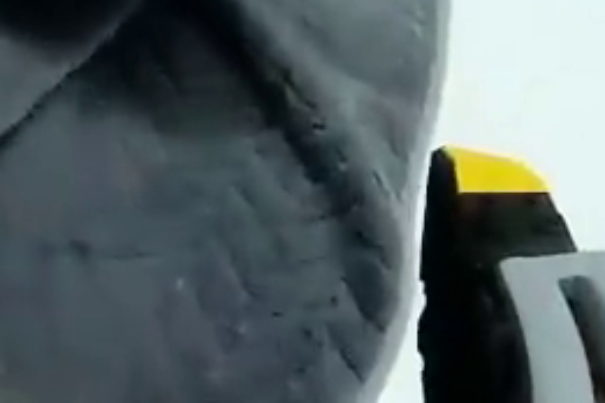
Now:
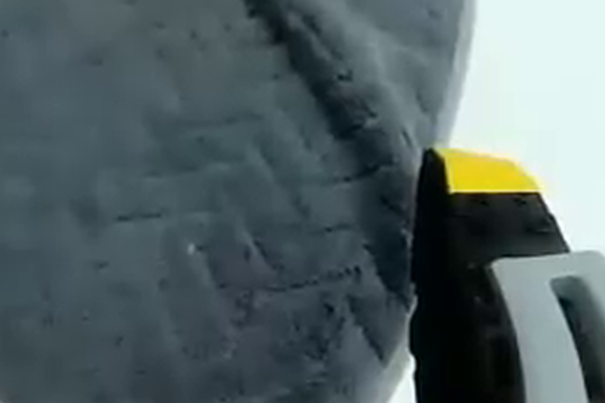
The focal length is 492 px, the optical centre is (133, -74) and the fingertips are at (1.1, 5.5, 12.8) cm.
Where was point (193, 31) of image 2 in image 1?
[176, 87]
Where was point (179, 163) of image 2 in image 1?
[167, 206]
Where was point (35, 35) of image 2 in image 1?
[29, 98]
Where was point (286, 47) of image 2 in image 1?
[263, 99]
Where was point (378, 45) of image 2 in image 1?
[351, 94]
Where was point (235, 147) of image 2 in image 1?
[218, 191]
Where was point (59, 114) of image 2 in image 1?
[53, 168]
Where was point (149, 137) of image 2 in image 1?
[138, 185]
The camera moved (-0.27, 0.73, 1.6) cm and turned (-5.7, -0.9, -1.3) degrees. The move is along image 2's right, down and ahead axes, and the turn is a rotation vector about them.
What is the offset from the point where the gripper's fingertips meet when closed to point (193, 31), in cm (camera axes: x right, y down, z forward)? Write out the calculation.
Match in image 1: (176, 87)
Lens distortion: too large to triangulate
Estimated depth: about 18.2 cm
Right of the camera = (x - centre x) * depth / focal length = (193 - 133) * 18.2 / 492 = 2.2 cm
Down from the camera = (y - centre y) * depth / focal length = (31 - (-74)) * 18.2 / 492 = 3.9 cm
Offset = (right, down, depth) - fingertips = (2.2, 3.9, 18.2) - (1.1, 5.5, 12.8) = (1.1, -1.6, 5.4) cm
Would closing now pinch that exact spot? no
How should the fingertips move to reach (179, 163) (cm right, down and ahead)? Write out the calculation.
Match in image 1: (167, 206)
Lens distortion: too large to triangulate
Estimated depth: about 13.5 cm
Right of the camera: about 1.4 cm
Down from the camera: about 7.1 cm
Offset = (right, down, depth) - fingertips = (1.4, 7.1, 13.5) - (1.1, 5.5, 12.8) = (0.3, 1.6, 0.7) cm
Would closing now pinch that exact spot? maybe
